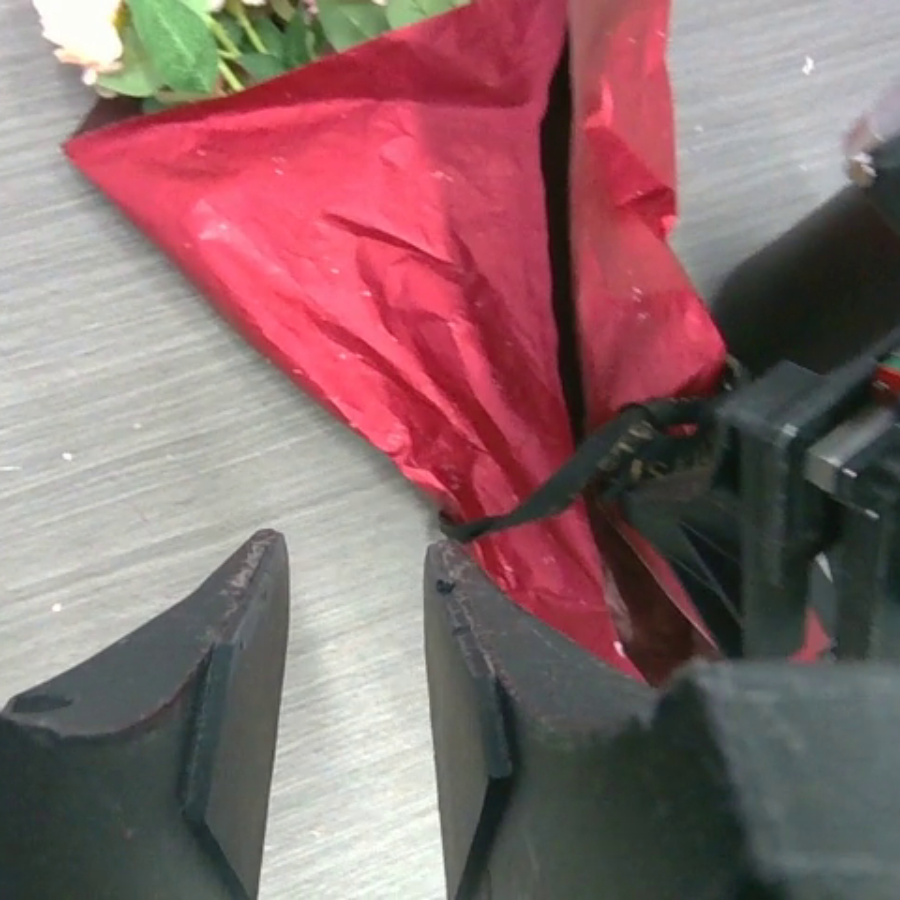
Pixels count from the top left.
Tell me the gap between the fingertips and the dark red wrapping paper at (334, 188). 10.3 in.
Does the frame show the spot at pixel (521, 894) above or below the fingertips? Below.
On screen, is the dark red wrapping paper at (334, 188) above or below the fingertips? Above.
